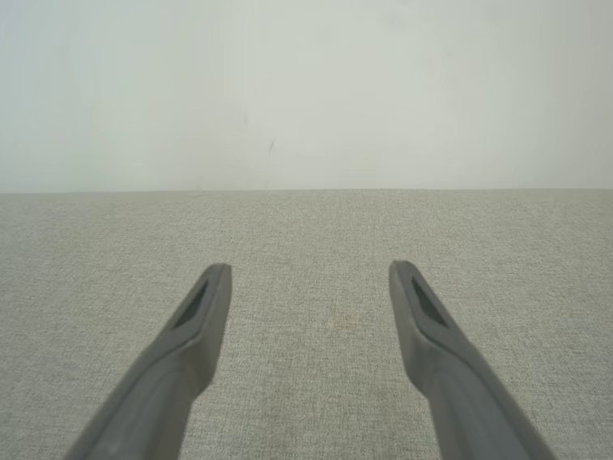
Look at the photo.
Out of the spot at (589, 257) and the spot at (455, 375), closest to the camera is the spot at (455, 375).
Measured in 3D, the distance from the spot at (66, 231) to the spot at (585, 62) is 60.0 cm.
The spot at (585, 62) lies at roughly 47.7 cm from the camera.
